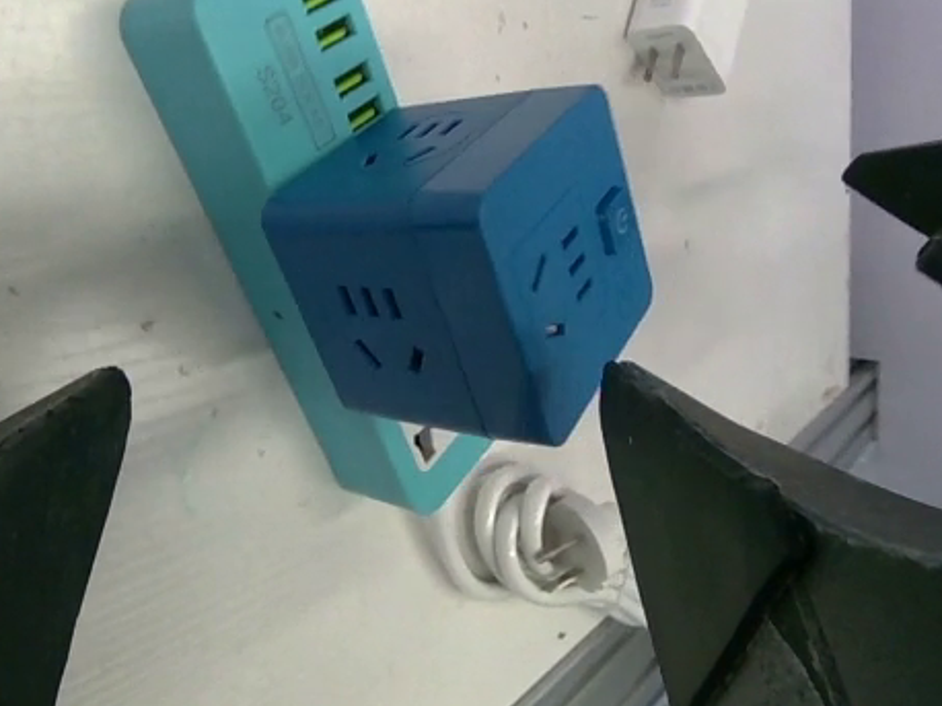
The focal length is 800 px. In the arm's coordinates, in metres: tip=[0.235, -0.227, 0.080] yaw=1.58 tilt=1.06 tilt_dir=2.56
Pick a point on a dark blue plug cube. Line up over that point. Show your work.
Dark blue plug cube: pixel (459, 250)
Where the gripper would land: (165, 336)
Gap right in the picture ≈ 0.010 m
Gap up in the picture ≈ 0.023 m
Picture right, in the arm's axes = (cos(yaw), sin(yaw)) = (cos(1.58), sin(1.58)) = (-0.009, 1.000)
Picture up, in the arm's axes = (-sin(yaw), cos(yaw)) = (-1.000, -0.009)
Move = gap right × picture right + gap up × picture up = 0.010 × (-0.009, 1.000) + 0.023 × (-1.000, -0.009) = (-0.023, 0.010) m
New position = tip + move = (0.235, -0.227) + (-0.023, 0.010) = (0.212, -0.217) m
Distance to move = √((-0.023)² + 0.010²) = 0.025 m
Already lined up (within 0.02 m)? 0.025 ≥ 0.02, so no
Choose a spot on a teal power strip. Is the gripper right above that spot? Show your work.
Teal power strip: pixel (258, 58)
Where the gripper would land: (165, 336)
Gap right in the picture ≈ 0.006 m
Gap up in the picture ≈ 0.065 m
Picture right, in the arm's axes = (cos(yaw), sin(yaw)) = (cos(1.58), sin(1.58)) = (-0.009, 1.000)
Picture up, in the arm's axes = (-sin(yaw), cos(yaw)) = (-1.000, -0.009)
Move = gap right × picture right + gap up × picture up = 0.006 × (-0.009, 1.000) + 0.065 × (-1.000, -0.009) = (-0.065, 0.005) m
New position = tip + move = (0.235, -0.227) + (-0.065, 0.005) = (0.170, -0.222) m
Distance to move = √((-0.065)² + 0.005²) = 0.065 m
Lined up (within 0.02 m)? 0.065 ≥ 0.02, so no
